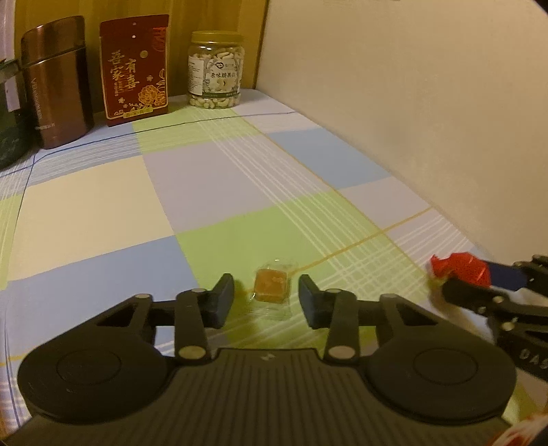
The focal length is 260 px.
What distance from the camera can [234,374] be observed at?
5.3 centimetres

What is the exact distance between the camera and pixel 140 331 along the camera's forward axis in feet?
0.22

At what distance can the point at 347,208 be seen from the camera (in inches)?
10.08

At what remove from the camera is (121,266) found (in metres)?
0.17

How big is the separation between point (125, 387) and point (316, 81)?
0.46 m

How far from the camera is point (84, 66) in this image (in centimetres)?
25.7

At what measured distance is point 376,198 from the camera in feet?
0.91

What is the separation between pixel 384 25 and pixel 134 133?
38.9cm

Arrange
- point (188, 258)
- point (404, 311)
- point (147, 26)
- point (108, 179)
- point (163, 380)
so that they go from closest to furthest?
point (163, 380), point (404, 311), point (188, 258), point (108, 179), point (147, 26)

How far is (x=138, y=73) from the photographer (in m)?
0.30

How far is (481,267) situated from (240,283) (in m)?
0.18

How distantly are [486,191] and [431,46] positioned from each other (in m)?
0.19

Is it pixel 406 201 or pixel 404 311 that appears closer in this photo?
pixel 404 311

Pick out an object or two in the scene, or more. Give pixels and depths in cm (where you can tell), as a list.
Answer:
- clear wrapper [271, 285]
- cashew jar [216, 69]: 36.5 cm
- red box [134, 69]: 29.6 cm
- brown canister [55, 81]

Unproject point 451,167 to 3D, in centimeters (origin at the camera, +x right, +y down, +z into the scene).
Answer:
(23.0, -6.1, 25.3)

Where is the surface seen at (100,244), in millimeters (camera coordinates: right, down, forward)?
(-138, 23, 179)

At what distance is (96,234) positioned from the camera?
0.18m

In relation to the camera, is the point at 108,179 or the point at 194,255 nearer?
the point at 194,255
